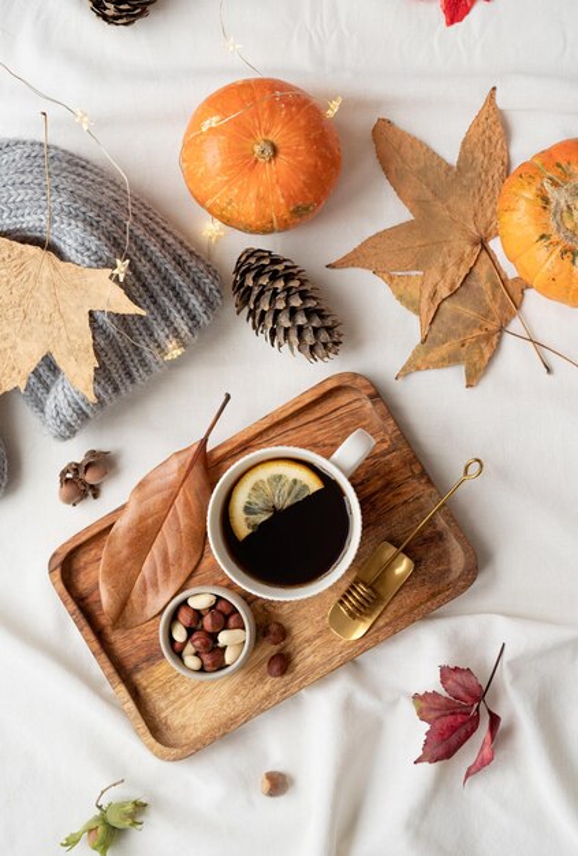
depth at the white ceramic mug - 92.5 centimetres
the small ceramic bowl depth from viewpoint - 95.3 centimetres
est. distance the pine cone at (284, 305) to the golden spoon at (387, 584) - 20.6 centimetres
the golden spoon camera distance - 97.1 centimetres
the white ceramic mug at (324, 465) to the small ceramic bowl at (167, 632) straight line - 15.9 centimetres
the wooden tray at (308, 628)–the orange pumpkin at (260, 156) distance - 32.8 centimetres
